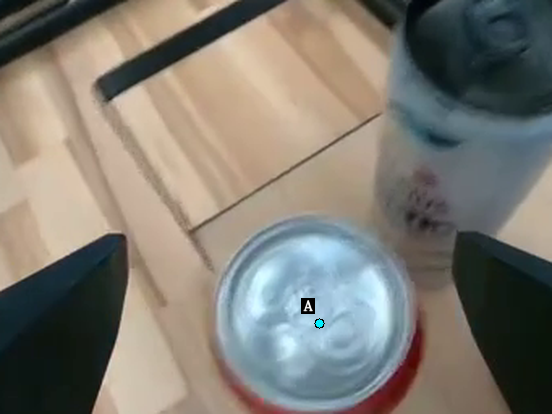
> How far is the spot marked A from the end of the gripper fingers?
1.8 inches in a straight line.
